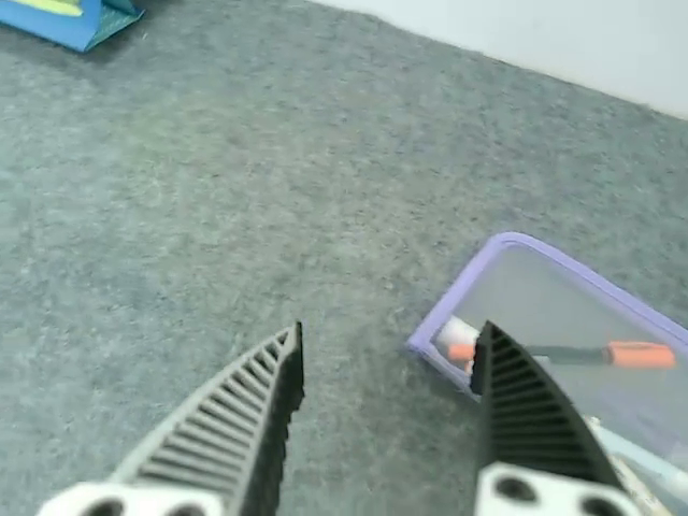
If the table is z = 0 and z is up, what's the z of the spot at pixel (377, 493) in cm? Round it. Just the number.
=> 0
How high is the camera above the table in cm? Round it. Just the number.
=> 30
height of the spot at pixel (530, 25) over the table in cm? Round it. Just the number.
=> 4
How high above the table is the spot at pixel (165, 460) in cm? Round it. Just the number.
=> 21
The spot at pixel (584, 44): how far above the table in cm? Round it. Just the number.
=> 4
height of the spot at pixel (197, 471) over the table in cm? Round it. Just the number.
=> 21
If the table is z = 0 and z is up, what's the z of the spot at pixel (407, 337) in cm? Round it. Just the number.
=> 0
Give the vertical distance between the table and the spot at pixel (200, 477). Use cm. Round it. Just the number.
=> 21
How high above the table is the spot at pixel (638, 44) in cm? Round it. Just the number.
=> 5
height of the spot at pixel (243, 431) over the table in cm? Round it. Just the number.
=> 20
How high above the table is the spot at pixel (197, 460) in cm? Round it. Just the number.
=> 21
